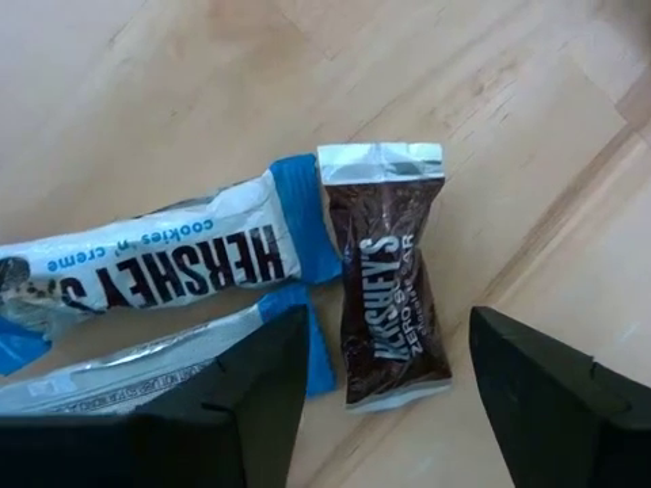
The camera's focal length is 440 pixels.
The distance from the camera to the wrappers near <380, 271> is 4.1 inches.
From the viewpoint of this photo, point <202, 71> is 4.6 inches away.
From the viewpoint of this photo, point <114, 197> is 4.7 inches away.
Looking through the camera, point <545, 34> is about 4.6 inches away.
